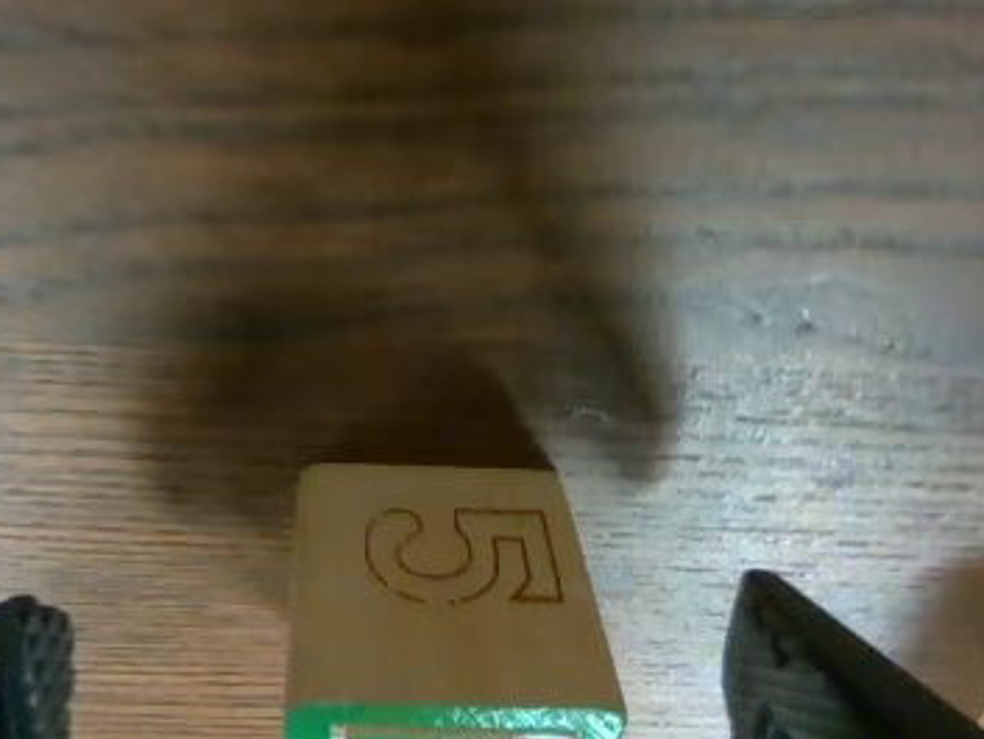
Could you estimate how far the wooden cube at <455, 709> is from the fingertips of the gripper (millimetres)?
19 millimetres.
